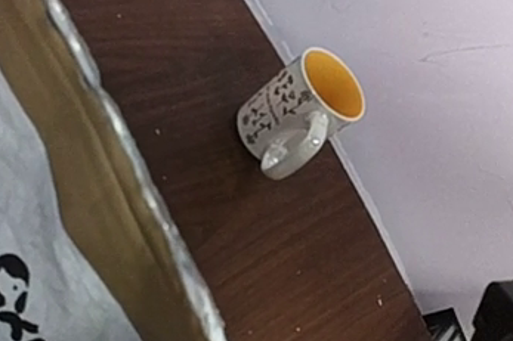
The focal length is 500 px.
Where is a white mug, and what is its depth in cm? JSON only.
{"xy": [312, 98], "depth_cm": 45.2}
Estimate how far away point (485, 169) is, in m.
0.564
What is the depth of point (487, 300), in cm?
13.5
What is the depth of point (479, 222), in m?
0.590
